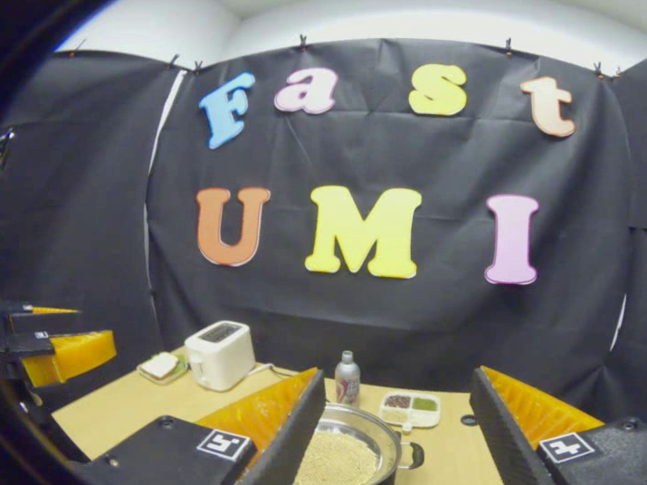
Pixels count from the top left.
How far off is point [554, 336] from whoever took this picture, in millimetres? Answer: 651mm from the camera.
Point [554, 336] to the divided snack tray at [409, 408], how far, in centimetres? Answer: They're about 53.1cm apart.
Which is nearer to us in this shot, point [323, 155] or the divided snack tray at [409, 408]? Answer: The divided snack tray at [409, 408] is closer.
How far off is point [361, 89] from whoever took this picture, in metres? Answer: I'd say 0.980m.
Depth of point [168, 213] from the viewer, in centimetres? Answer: Estimated at 118.3cm.
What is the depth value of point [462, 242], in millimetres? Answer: 800mm or so.
